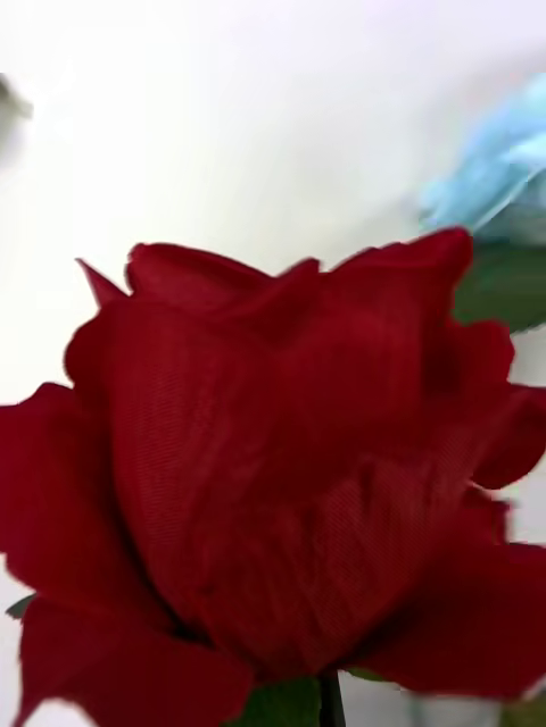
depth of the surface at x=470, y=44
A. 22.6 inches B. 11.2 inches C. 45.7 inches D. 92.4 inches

B. 11.2 inches

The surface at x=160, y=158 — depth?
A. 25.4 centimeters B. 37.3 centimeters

A. 25.4 centimeters

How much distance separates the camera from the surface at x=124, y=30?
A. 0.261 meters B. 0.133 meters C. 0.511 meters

A. 0.261 meters

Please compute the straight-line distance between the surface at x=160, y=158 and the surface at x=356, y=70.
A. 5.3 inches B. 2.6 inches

A. 5.3 inches

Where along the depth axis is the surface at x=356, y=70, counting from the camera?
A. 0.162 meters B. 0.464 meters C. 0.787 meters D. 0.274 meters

D. 0.274 meters

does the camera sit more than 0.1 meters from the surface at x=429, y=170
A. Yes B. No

A. Yes

